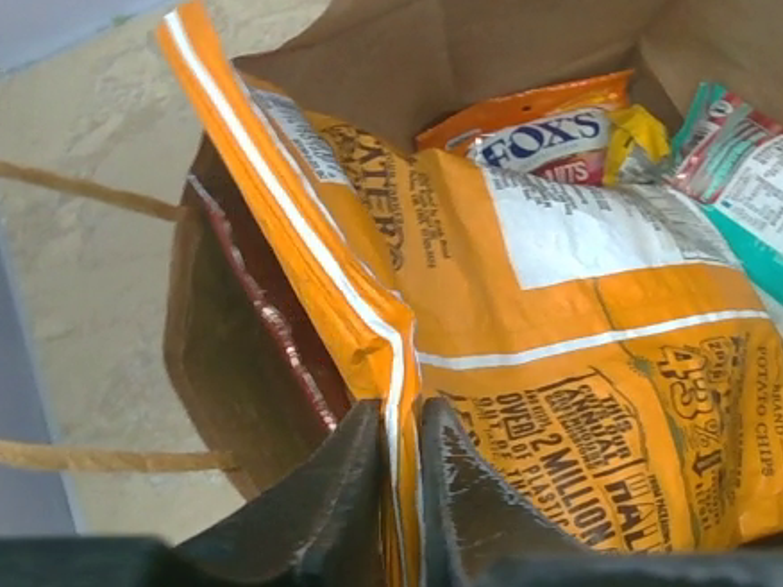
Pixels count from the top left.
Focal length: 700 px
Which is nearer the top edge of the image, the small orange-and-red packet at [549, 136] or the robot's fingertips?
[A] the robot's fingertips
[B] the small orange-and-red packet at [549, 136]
B

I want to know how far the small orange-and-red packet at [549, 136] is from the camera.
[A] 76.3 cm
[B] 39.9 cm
B

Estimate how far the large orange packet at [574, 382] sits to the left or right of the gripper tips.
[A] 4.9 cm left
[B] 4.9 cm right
B

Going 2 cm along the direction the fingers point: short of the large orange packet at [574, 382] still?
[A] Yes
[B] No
A

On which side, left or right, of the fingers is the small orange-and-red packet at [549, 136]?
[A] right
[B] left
A

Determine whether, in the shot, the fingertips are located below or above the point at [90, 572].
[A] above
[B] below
A

